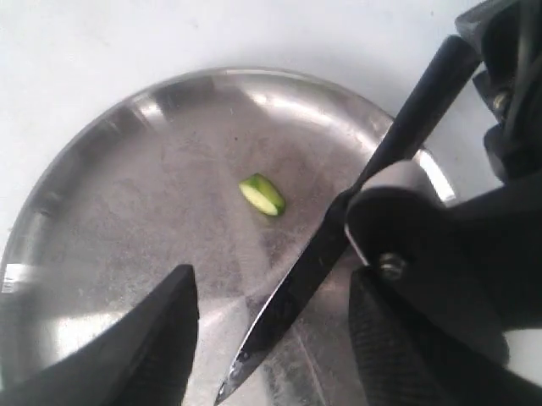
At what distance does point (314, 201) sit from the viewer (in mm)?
235

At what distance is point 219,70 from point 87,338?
0.543 ft

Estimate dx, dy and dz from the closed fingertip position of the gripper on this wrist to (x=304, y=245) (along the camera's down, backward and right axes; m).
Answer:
(0.002, -0.110, 0.017)

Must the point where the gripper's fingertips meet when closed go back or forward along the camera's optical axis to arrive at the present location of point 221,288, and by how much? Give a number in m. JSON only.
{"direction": "forward", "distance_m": 0.105}

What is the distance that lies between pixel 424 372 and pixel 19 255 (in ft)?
0.729

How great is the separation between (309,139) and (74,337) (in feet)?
0.545

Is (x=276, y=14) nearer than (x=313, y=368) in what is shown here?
No

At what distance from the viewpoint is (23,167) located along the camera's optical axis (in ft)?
0.799

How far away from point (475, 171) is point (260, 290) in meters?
0.138

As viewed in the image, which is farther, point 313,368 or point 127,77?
point 127,77

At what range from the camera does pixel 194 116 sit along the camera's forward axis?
24.6cm

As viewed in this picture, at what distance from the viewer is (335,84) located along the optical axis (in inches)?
9.89

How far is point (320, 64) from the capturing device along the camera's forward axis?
254 millimetres

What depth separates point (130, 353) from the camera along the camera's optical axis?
0.242 ft

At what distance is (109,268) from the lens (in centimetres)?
22.8

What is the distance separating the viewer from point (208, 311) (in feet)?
0.729

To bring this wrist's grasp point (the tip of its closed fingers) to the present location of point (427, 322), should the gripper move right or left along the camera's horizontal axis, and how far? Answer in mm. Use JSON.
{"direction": "right", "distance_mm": 30}

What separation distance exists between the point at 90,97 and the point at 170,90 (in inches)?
1.94

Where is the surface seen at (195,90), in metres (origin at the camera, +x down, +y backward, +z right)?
(-0.056, -0.248, -0.044)

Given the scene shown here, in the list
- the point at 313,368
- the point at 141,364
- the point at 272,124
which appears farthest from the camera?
the point at 272,124

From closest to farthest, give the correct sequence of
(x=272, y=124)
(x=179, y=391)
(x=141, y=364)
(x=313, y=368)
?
(x=141, y=364)
(x=179, y=391)
(x=313, y=368)
(x=272, y=124)

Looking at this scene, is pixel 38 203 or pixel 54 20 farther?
pixel 54 20

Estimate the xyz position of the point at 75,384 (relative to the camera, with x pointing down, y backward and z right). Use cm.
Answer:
(3.1, -6.4, -3.0)

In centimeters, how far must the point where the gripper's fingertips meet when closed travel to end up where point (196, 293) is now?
2.3

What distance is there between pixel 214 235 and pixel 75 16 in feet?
0.545

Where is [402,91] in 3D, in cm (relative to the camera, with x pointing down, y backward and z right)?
(-5.5, -25.1, 7.9)

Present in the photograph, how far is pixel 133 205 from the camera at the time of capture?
23.6 centimetres
